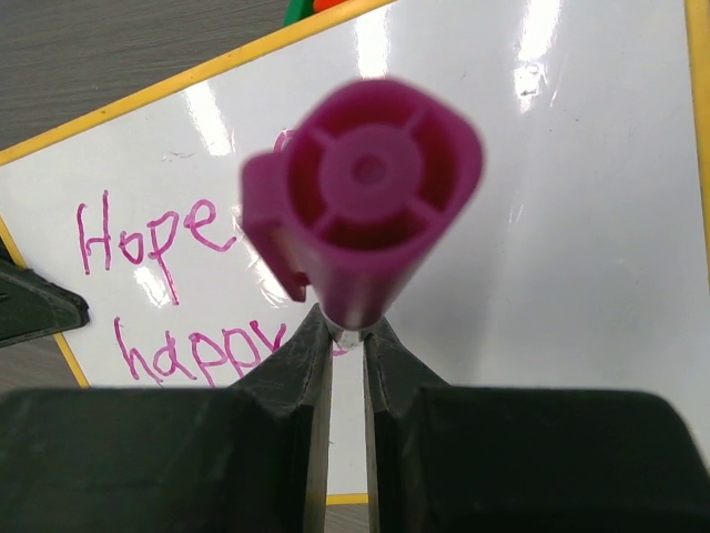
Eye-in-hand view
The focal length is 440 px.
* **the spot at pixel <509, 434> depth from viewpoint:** 1.3 in
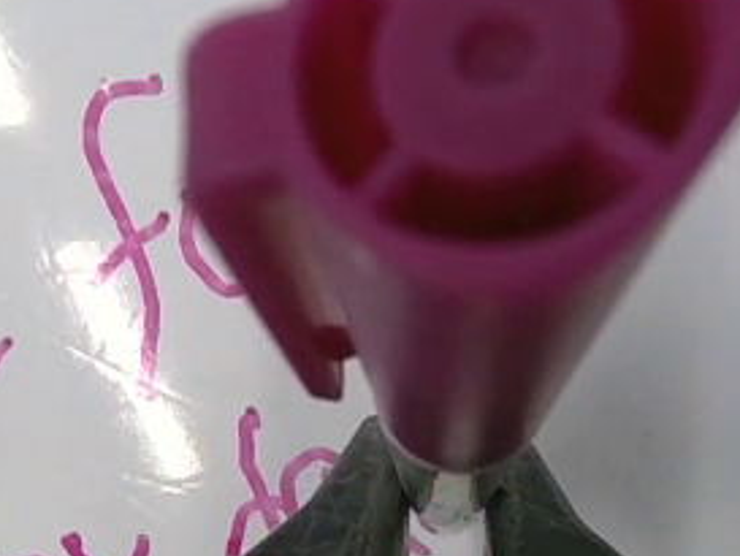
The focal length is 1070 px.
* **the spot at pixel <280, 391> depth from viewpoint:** 7.3 in
